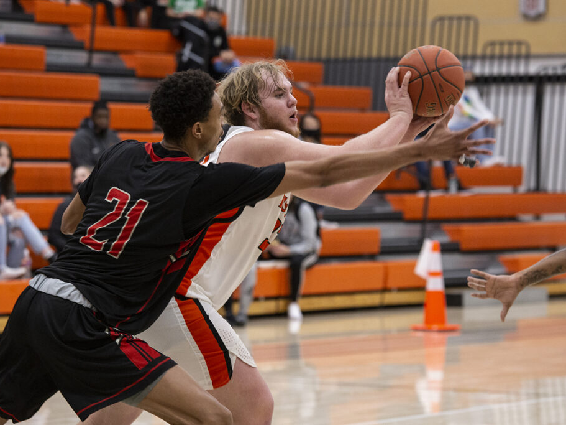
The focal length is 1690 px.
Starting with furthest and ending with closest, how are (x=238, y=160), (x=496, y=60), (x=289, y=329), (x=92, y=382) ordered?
(x=496, y=60), (x=289, y=329), (x=238, y=160), (x=92, y=382)

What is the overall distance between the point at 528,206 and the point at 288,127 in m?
16.2

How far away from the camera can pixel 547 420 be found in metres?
9.02

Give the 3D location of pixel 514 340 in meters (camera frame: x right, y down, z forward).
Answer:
(1.99, 1.09, 14.49)

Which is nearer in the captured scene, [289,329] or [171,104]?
[171,104]

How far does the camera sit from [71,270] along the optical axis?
202 inches

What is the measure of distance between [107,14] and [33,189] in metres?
6.21

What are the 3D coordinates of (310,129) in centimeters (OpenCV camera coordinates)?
(29, -89, 1806)

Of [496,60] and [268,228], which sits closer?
[268,228]

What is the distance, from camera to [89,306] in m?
5.01

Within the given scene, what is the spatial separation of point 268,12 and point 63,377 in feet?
74.0

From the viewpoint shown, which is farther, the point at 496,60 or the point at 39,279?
the point at 496,60

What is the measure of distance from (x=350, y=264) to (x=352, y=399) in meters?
7.90

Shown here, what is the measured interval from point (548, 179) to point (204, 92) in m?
19.8

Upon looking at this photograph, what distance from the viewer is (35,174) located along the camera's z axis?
654 inches

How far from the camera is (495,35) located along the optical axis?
2534cm

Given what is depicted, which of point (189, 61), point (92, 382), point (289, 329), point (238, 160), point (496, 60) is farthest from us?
point (496, 60)

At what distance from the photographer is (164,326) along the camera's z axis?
5.68 meters

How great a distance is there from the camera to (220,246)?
19.3 ft

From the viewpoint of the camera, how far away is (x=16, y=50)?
19.2 meters

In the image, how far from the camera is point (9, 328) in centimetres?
511

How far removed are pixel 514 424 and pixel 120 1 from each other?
14610mm

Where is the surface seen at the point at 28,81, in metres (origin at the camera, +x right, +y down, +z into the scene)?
(-2.81, -1.45, 18.66)
